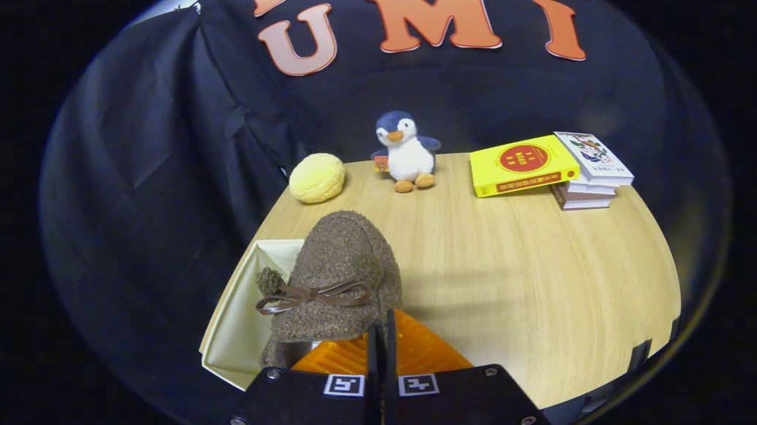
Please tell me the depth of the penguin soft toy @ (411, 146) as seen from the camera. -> 56.0cm.
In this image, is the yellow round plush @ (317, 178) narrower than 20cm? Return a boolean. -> True
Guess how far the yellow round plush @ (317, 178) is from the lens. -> 59.6cm.
